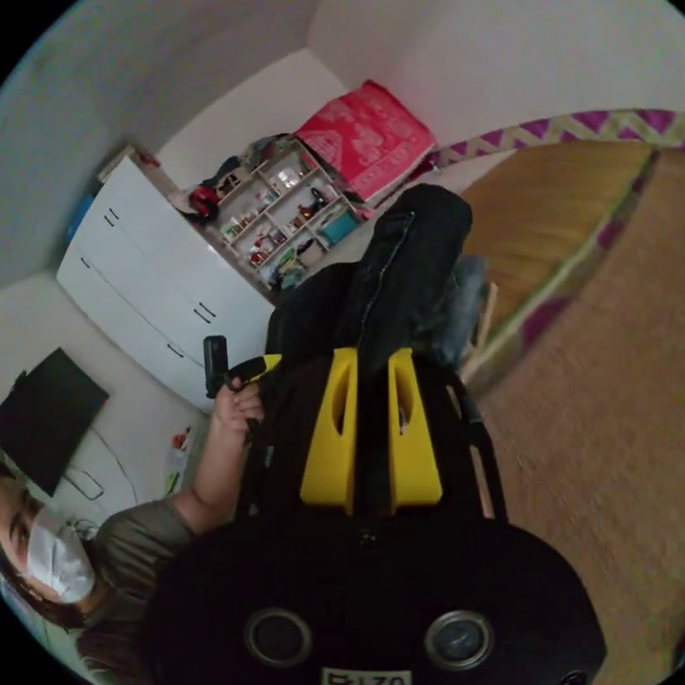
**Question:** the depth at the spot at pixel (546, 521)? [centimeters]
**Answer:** approximately 26.0cm

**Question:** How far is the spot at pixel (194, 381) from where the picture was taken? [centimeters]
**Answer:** approximately 279.2cm

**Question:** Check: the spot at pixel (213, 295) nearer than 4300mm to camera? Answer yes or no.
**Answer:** yes

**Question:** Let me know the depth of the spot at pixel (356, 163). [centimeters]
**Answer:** approximately 257.1cm

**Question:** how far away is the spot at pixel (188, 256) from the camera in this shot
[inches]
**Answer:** approximately 90.4in

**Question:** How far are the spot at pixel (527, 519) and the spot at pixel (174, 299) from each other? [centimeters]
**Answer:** approximately 308.3cm

